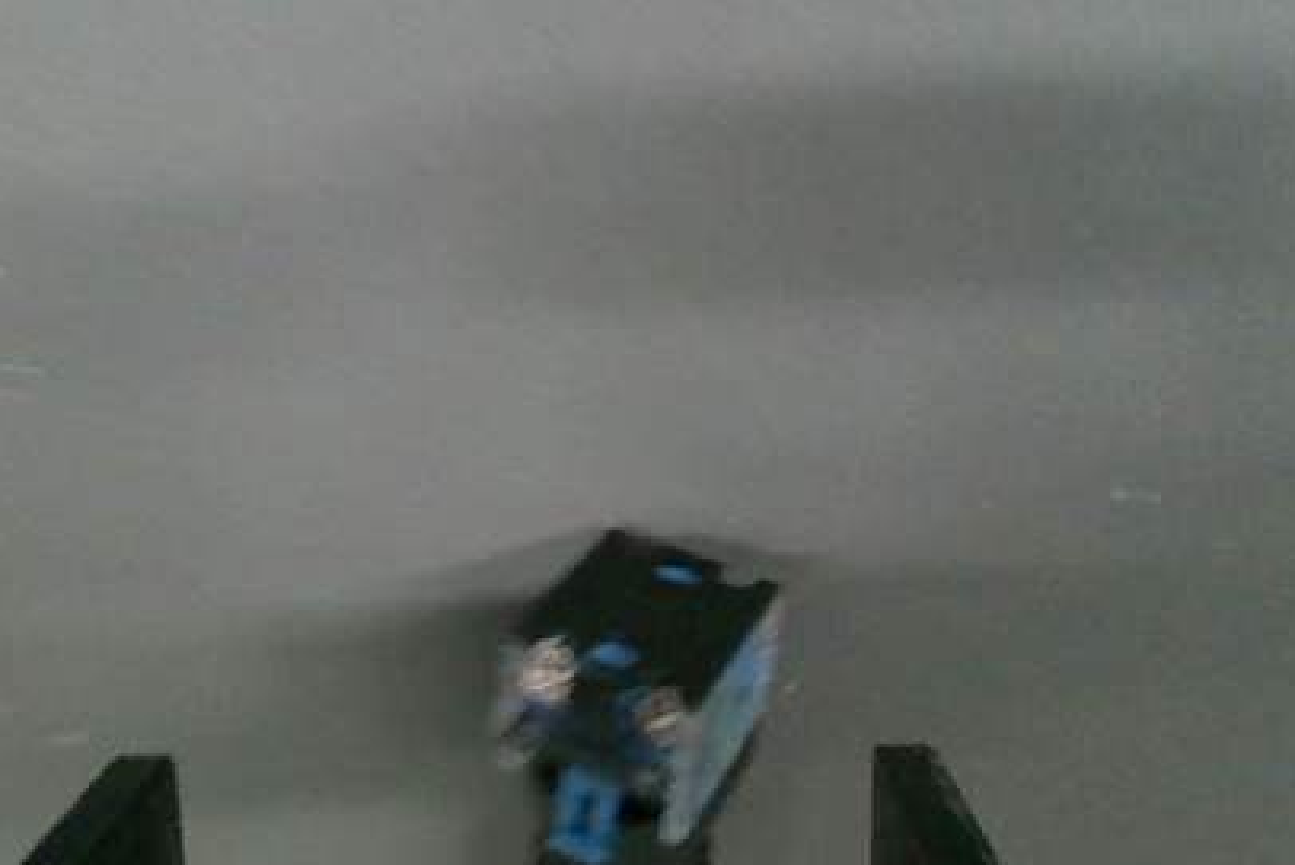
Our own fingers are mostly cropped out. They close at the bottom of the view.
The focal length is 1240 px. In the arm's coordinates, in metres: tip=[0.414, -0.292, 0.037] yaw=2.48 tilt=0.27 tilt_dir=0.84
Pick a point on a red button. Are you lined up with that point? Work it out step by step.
Red button: at (639, 710)
Where the gripper would land: (538, 774)
Gap right in the picture: about 0.014 m
Gap up in the picture: about 0.015 m
Picture right, in the arm's axes = (cos(yaw), sin(yaw)) = (cos(2.48), sin(2.48)) = (-0.789, 0.614)
Picture up, in the arm's axes = (-sin(yaw), cos(yaw)) = (-0.614, -0.789)
Move = gap right * picture right + gap up * picture up = 0.014 * (-0.789, 0.614) + 0.015 * (-0.614, -0.789) = (-0.020, -0.003) m
Goal = tip + move = (0.414, -0.292) + (-0.020, -0.003) = (0.394, -0.295) m
Distance to move = sqrt((-0.020)^2 + (-0.003)^2) = 0.02022 m
Lined up (within 0.02 m)? 0.02022 >= 0.02, so no
